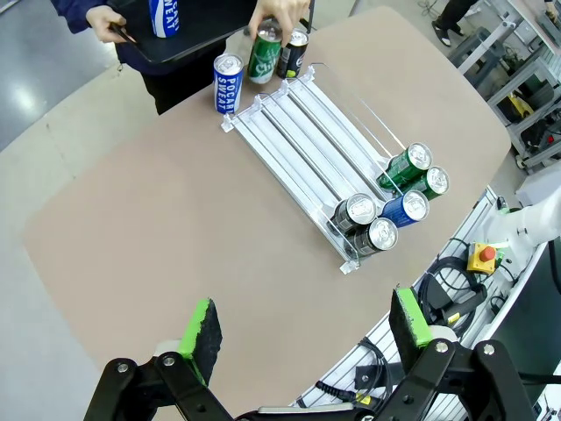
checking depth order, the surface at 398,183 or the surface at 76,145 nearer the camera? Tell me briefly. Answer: Should be the surface at 398,183.
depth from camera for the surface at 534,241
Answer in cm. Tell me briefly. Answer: Approximately 66.1 centimetres.
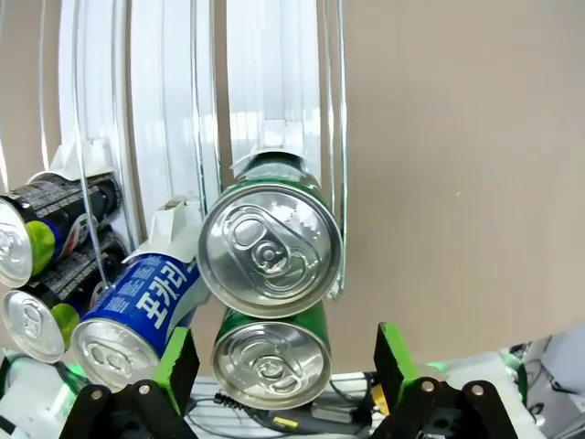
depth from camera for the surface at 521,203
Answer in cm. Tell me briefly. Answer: Approximately 25.8 centimetres.
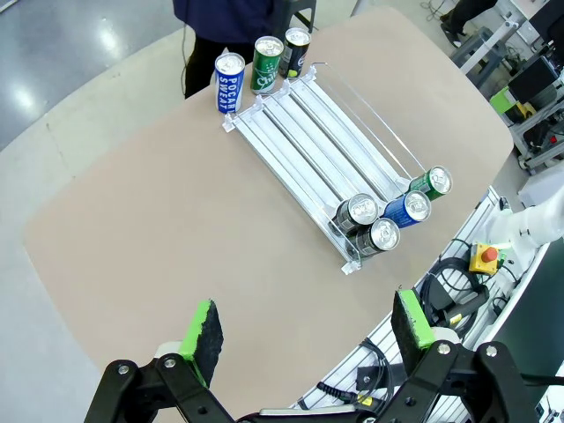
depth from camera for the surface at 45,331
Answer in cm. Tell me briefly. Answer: Approximately 116.3 centimetres.
